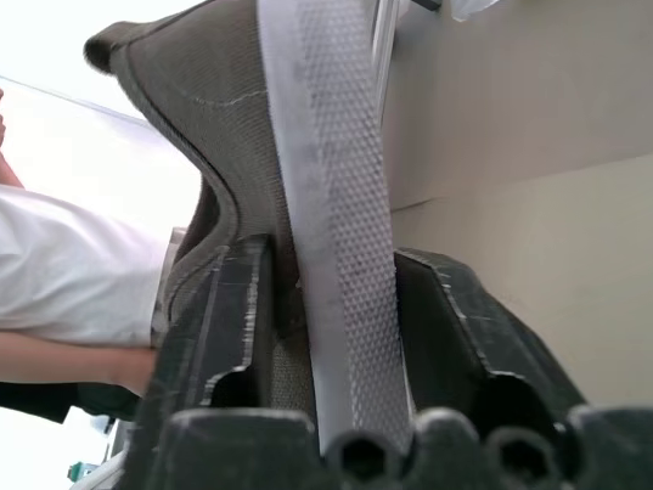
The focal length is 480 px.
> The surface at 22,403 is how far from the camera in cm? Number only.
90.6
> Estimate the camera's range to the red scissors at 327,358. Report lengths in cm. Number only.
no red scissors visible
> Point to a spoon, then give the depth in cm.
not in view
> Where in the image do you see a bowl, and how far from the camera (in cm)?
not in the image
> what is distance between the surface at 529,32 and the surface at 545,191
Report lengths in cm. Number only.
14.2
